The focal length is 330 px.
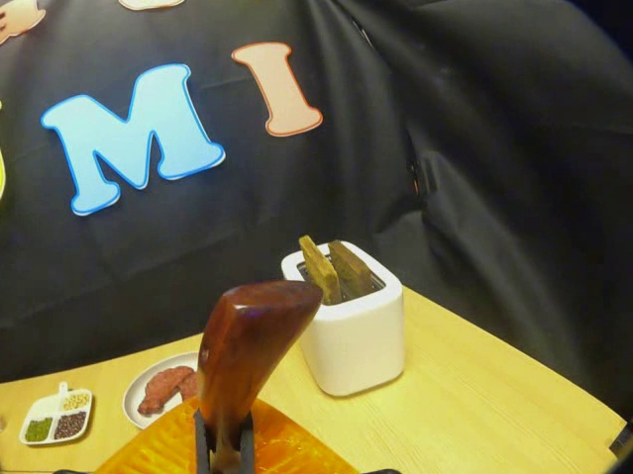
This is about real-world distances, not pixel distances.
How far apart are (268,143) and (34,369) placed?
2.961 feet

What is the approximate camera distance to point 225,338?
8.1 cm

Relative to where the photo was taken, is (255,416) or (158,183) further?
(158,183)

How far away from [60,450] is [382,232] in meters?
0.954

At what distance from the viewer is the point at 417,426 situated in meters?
0.310

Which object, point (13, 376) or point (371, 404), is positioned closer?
point (371, 404)

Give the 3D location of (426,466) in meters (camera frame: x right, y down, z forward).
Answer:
(0.146, 0.266, 0.246)

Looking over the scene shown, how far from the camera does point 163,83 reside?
1.974ft

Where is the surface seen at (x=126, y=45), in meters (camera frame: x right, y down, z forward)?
(-0.403, -0.552, 0.540)

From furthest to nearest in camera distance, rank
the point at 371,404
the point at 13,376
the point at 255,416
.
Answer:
1. the point at 13,376
2. the point at 371,404
3. the point at 255,416

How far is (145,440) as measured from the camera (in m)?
0.075

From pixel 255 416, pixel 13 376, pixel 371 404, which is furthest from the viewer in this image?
pixel 13 376

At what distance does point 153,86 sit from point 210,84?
5.35 inches

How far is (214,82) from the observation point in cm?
65.8

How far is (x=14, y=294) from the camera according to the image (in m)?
0.477

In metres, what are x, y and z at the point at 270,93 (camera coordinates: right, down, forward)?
(-0.089, -0.406, 0.722)

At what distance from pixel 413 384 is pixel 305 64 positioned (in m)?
0.844

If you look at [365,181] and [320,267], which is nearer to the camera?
[320,267]

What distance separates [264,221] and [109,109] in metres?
0.479

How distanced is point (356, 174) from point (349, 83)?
0.295 m

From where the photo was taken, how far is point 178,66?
61.0 centimetres

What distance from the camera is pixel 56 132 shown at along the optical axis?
49.8 centimetres

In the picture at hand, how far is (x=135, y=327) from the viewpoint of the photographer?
2.121 feet
